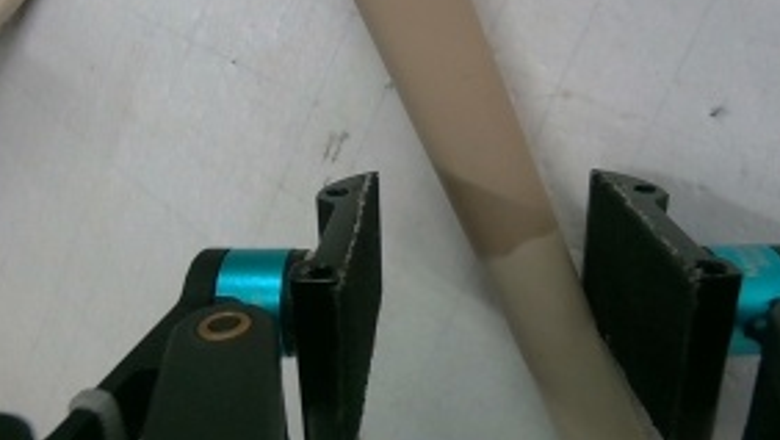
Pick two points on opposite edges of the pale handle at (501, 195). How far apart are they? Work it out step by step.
Real size: about 1.3 cm
Edges: (458, 214), (537, 180)
Size in the image = sqrt((537 - 458)^2 + (214 - 180)^2) = 86 px
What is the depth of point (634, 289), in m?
0.076
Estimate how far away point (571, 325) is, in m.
0.089
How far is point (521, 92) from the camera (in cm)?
12.1
